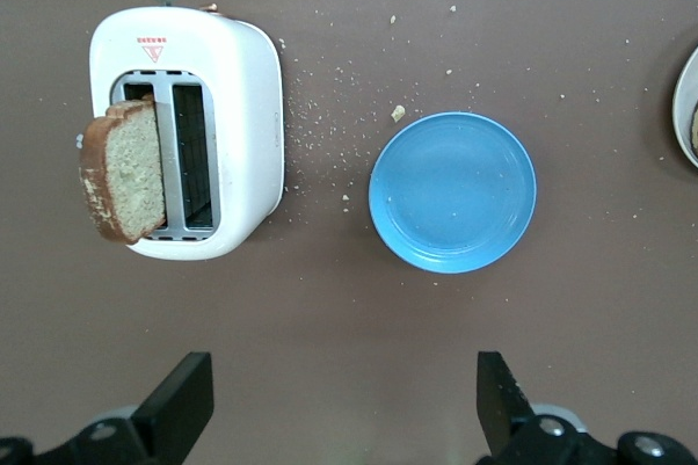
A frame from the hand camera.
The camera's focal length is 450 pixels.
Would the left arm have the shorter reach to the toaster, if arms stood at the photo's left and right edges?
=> yes
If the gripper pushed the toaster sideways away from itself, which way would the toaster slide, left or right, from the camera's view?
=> left
